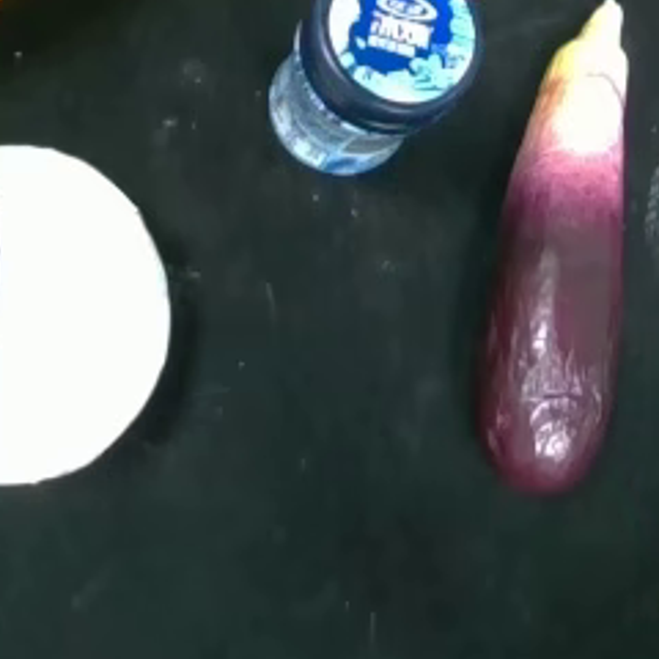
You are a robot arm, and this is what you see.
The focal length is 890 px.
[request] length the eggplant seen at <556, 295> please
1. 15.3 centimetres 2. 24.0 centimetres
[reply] 1. 15.3 centimetres
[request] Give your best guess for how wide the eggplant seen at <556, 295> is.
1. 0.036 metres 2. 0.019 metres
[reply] 1. 0.036 metres
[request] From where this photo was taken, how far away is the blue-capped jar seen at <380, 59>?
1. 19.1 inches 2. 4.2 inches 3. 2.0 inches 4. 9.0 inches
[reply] 4. 9.0 inches
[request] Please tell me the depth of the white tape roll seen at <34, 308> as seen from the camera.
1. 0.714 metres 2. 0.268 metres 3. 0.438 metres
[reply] 2. 0.268 metres
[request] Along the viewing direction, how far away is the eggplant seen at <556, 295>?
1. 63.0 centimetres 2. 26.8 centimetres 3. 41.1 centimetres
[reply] 2. 26.8 centimetres
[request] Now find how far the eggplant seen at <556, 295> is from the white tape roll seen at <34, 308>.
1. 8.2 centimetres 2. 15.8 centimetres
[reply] 2. 15.8 centimetres
